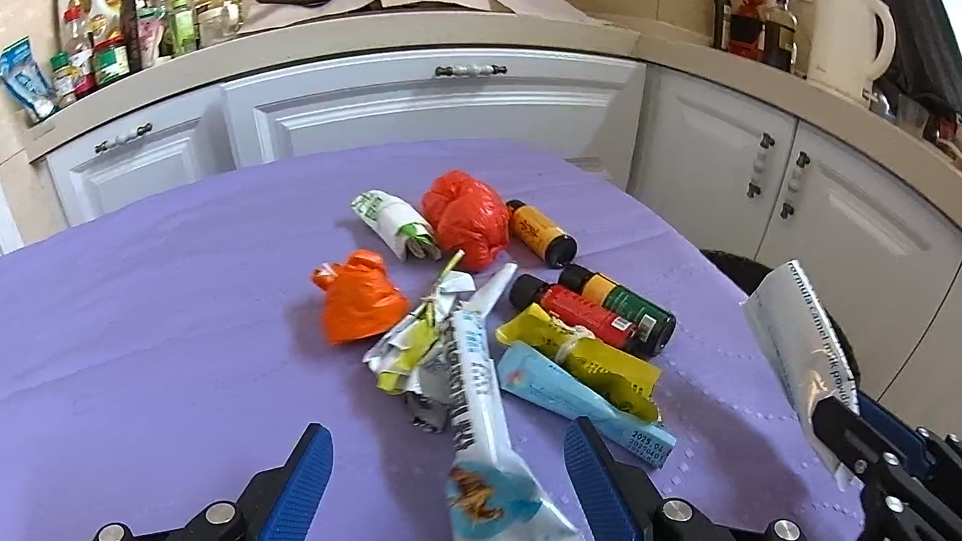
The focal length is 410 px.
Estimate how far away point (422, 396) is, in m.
0.16
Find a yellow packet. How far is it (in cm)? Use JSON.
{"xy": [618, 376], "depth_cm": 15.1}
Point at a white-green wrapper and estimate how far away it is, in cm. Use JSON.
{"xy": [395, 221], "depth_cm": 25.0}
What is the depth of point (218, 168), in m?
0.57
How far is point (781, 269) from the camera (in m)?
0.13
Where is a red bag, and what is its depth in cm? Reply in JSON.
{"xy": [466, 212], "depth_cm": 23.3}
